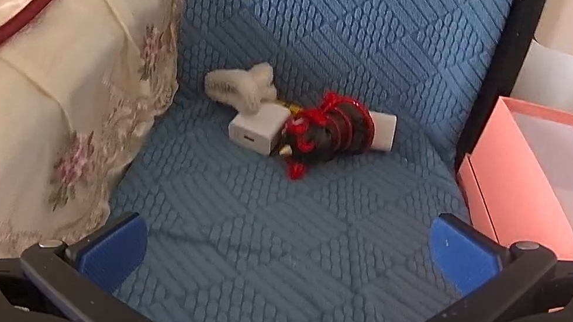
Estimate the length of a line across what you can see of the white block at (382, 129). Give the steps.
Real size ~ 4.8 cm
Opposite edges: (382, 113), (382, 152)
Size in the image = 152 - 113 = 39 px
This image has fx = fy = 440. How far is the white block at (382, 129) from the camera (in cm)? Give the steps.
Depth = focal length * real size / size in the image = 440 * 4.8 / 39 = 54.2 cm
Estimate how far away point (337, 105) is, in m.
0.499
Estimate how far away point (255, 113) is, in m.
0.500
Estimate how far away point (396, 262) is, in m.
0.410
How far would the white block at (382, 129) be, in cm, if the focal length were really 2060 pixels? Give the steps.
Depth = focal length * real size / size in the image = 2060 * 4.8 / 39 = 253.5 cm
